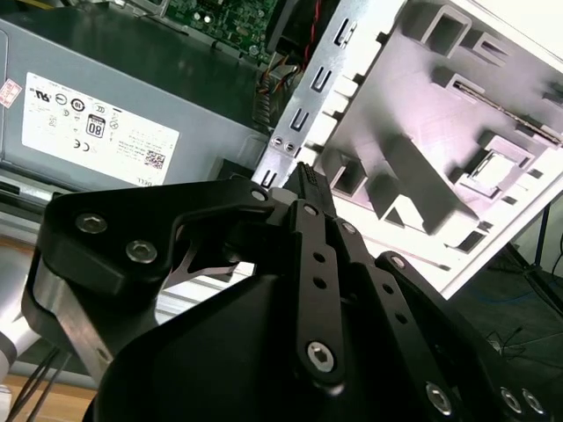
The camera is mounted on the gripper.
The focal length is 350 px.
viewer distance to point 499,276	165.8 cm
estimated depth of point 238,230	11.4 cm
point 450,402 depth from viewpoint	6.7 cm
